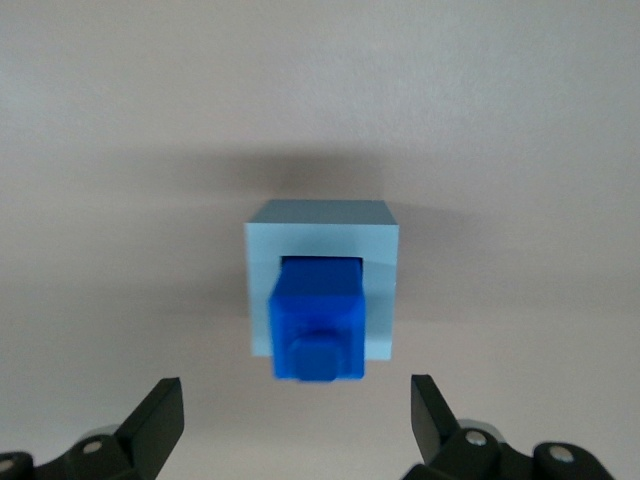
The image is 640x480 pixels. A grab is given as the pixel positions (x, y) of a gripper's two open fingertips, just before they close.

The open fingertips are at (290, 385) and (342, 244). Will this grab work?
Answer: Yes

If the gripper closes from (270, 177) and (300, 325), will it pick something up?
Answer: No

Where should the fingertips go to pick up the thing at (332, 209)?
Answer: [[244, 336], [393, 352]]

